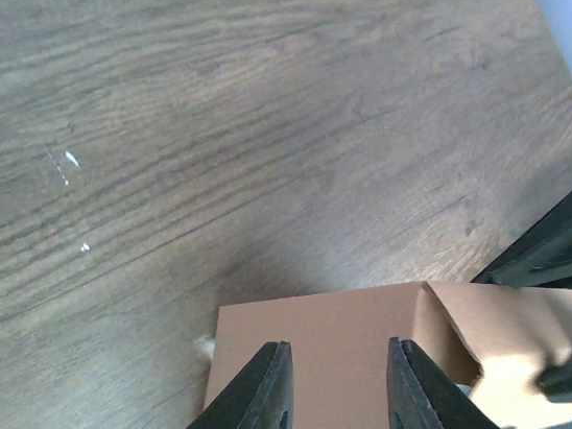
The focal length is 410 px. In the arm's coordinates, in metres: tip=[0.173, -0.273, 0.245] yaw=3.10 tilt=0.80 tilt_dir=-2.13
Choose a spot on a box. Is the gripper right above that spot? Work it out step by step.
Box: at (493, 336)
Where the gripper would land: (196, 331)
Error right in the image ≈ 0.057 m
Error up in the image ≈ 0.004 m
Image right, in the arm's axes = (cos(yaw), sin(yaw)) = (cos(3.10), sin(3.10)) = (-0.999, 0.042)
Image up, in the arm's axes = (-sin(yaw), cos(yaw)) = (-0.042, -0.999)
Move = error right × image right + error up × image up = 0.057 × (-0.999, 0.042) + 0.004 × (-0.042, -0.999) = (-0.057, -0.002) m
Target = tip + move = (0.173, -0.273) + (-0.057, -0.002) = (0.116, -0.275) m
Distance to move = √((-0.057)² + (-0.002)²) = 0.057 m
Lined up (within 0.02 m)? 0.057 ≥ 0.02, so no
